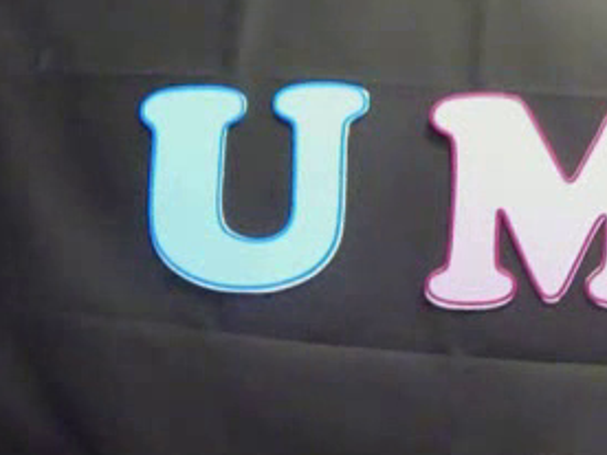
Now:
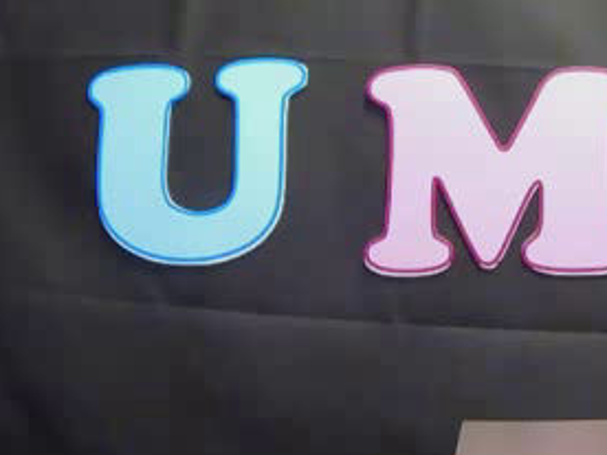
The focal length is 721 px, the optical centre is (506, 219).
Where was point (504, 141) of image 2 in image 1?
[570, 173]
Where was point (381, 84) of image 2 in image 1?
[444, 112]
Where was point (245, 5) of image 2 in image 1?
[303, 26]
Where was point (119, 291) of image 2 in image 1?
[172, 317]
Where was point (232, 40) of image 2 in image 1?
[290, 62]
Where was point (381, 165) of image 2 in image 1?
[444, 196]
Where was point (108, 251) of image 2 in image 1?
[161, 277]
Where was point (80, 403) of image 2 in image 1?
[127, 428]
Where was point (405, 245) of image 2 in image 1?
[467, 277]
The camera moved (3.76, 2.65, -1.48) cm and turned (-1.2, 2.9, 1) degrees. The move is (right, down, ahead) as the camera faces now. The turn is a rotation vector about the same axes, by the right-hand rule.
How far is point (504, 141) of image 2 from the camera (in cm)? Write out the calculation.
Same point in image 1: (570, 173)
Lens distortion: too large to triangulate
Estimated depth ≈ 94.1 cm
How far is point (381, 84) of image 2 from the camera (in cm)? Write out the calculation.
Same point in image 1: (444, 112)
Lens distortion: too large to triangulate
Estimated depth ≈ 92.7 cm
